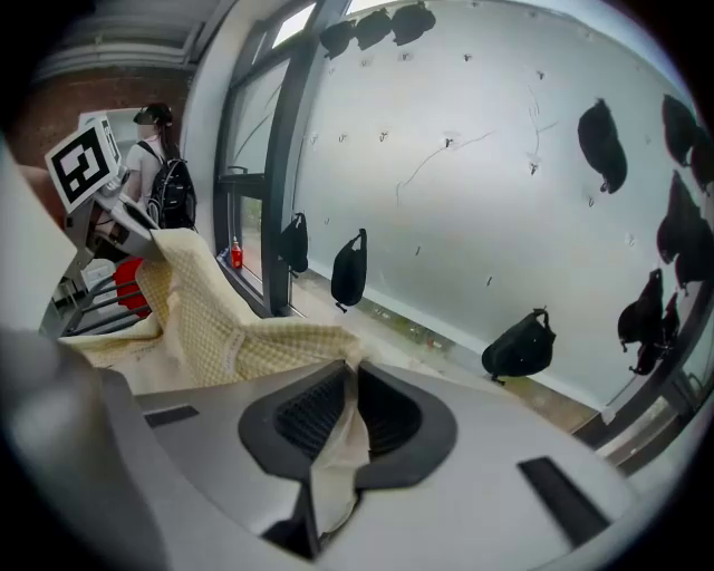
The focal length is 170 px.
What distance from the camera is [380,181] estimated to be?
0.459 meters

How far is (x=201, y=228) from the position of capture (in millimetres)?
1069

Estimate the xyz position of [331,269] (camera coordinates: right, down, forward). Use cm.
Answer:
(-8.8, -5.2, 67.2)

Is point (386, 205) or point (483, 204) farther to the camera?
point (386, 205)

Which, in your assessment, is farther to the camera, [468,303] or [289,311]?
[289,311]

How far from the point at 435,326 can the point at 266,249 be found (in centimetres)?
77.0

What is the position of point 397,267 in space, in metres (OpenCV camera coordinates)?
(0.137, -0.047, 0.515)

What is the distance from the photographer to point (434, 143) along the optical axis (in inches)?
13.51

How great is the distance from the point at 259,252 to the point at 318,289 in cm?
56.1

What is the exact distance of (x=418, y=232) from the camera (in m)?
0.447

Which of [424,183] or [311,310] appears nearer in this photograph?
[424,183]

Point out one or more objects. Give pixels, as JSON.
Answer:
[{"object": "garment", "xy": [212, 325]}]

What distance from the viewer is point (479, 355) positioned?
43.6 cm

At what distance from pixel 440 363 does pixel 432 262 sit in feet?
1.225

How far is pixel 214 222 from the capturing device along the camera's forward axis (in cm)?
113.2

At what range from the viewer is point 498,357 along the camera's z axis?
14.72 inches

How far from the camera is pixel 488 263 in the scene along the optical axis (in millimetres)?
366

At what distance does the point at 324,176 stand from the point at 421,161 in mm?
353
